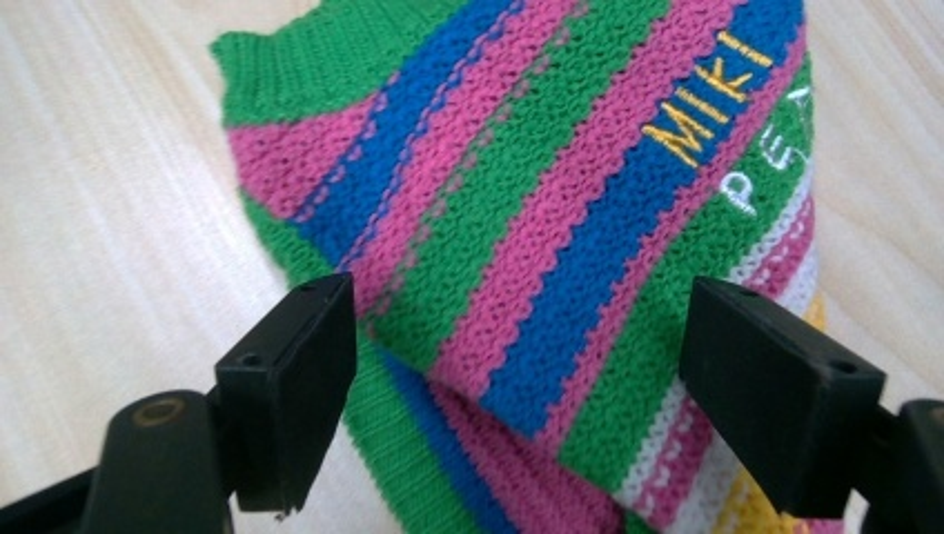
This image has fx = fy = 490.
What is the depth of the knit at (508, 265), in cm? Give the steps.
Real size: about 10.8 cm
Edge pixels: (283, 265), (815, 265)
Apparent size = 815 - 283 = 532 px
Distance from the camera = focal length * real size / apparent size = 490 * 10.8 / 532 = 9.9 cm
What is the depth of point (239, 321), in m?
0.129
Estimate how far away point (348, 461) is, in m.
0.124
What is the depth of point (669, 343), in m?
0.094
